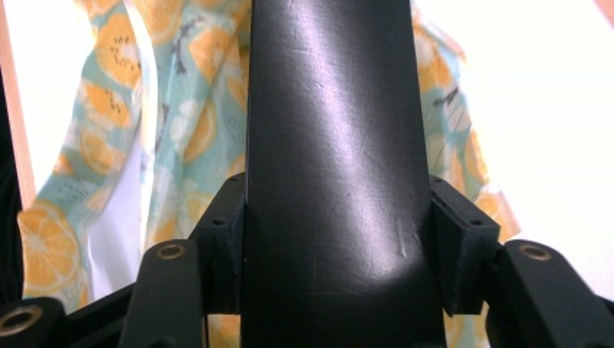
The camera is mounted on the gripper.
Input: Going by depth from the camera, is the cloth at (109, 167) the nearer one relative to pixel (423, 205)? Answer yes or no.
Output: no
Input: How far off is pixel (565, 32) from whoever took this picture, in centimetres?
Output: In camera coordinates, pixel (565, 32) has a depth of 28.9 cm.
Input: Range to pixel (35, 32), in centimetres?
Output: Pixel (35, 32) is at a depth of 21.9 cm.
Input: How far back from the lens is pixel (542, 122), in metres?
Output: From the lens, pixel (542, 122) is about 0.255 m away.
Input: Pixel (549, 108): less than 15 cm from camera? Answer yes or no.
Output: no
